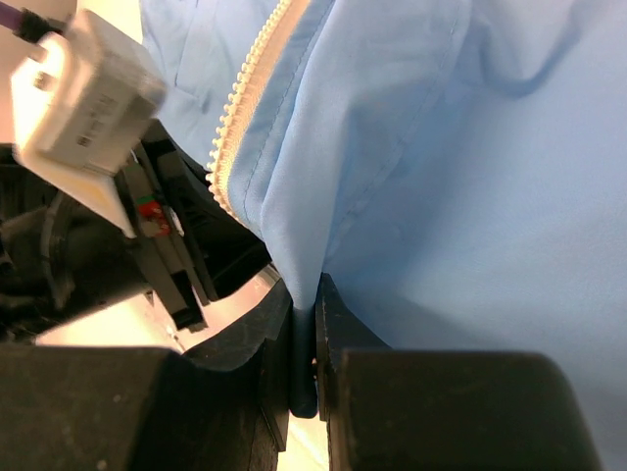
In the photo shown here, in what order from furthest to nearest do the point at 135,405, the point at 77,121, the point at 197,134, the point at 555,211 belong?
1. the point at 197,134
2. the point at 555,211
3. the point at 77,121
4. the point at 135,405

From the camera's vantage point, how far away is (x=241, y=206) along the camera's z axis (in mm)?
132

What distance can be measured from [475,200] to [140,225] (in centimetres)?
14.7

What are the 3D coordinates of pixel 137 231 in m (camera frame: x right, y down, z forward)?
(-0.082, -0.001, 0.170)

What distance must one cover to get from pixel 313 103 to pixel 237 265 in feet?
0.467

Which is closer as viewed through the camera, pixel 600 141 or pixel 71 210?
pixel 600 141

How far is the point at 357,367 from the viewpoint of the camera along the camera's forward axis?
3.4 cm

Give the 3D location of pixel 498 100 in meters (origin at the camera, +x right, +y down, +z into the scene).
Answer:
(0.075, -0.056, 0.162)

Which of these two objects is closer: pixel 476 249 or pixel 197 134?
pixel 476 249

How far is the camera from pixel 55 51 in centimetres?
12.0

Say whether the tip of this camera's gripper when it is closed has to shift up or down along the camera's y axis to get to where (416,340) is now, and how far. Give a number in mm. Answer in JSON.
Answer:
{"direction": "down", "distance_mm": 31}

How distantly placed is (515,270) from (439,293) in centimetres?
3.3

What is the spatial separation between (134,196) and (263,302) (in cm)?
9.2

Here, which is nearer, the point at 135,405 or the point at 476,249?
the point at 135,405

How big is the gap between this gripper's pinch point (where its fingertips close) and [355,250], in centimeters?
4.3

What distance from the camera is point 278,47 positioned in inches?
4.92

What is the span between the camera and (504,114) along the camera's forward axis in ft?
0.527

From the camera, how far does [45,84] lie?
12.1 cm

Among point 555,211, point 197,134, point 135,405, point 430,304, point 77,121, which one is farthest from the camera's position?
point 197,134

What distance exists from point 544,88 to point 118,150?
0.544 ft

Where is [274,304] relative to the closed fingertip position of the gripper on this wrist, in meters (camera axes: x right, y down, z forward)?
(-0.007, 0.001, -0.041)

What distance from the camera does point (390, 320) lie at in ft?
0.595

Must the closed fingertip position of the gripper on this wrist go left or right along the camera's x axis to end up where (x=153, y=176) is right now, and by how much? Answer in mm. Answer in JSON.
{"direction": "left", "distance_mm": 70}

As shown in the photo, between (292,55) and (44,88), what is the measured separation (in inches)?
3.15

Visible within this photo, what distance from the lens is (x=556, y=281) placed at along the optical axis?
0.149m

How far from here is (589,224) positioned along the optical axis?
0.470ft

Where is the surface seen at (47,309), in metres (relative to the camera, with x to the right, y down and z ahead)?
(-0.128, 0.036, 0.177)
